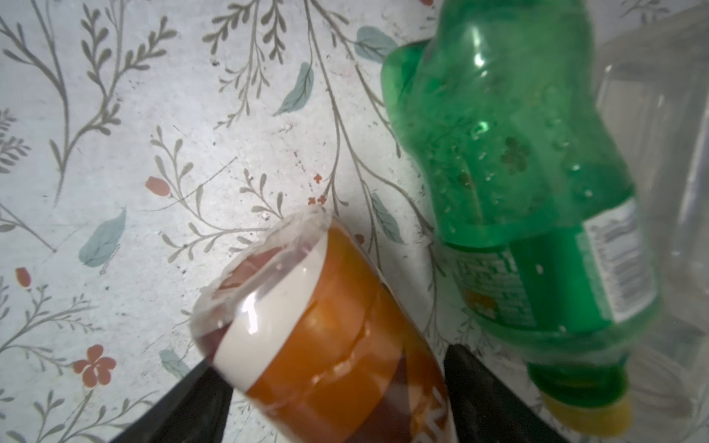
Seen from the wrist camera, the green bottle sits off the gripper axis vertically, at 7.8 centimeters up.
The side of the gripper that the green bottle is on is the right.
